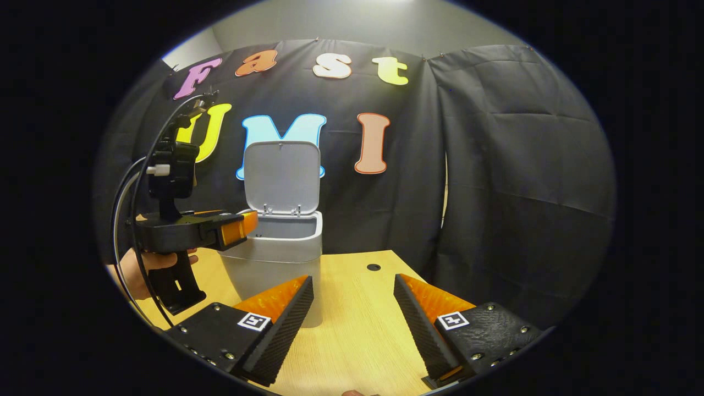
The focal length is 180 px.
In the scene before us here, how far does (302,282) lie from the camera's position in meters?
0.129

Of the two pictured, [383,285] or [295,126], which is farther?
[295,126]

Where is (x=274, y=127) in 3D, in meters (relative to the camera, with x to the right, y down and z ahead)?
(-0.303, -0.329, 0.562)

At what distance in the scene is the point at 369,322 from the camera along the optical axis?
33.2cm

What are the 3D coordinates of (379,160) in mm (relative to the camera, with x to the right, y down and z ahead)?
(111, -210, 727)

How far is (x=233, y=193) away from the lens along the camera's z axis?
1.890 ft

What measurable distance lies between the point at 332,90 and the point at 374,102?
196mm

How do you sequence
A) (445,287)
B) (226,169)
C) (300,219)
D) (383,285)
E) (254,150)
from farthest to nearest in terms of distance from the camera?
(445,287) → (226,169) → (383,285) → (300,219) → (254,150)

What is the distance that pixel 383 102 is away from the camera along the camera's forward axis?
0.664m

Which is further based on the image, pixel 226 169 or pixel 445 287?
pixel 445 287

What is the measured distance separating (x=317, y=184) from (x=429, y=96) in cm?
78.0

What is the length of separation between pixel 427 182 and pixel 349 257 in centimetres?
51.6

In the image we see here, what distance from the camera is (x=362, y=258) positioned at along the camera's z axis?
723mm

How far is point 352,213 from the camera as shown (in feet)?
2.483

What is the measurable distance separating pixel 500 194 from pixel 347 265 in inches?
26.45

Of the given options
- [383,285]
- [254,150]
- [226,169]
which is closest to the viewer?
[254,150]

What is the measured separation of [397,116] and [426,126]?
14.6 cm

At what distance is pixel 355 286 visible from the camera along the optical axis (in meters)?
0.498

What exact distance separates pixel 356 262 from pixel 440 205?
0.475 m

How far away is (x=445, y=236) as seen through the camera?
713 mm

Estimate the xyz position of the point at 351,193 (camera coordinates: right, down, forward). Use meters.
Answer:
(-0.007, -0.047, 0.732)

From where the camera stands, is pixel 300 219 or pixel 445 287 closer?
pixel 300 219

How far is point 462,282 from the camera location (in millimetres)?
599
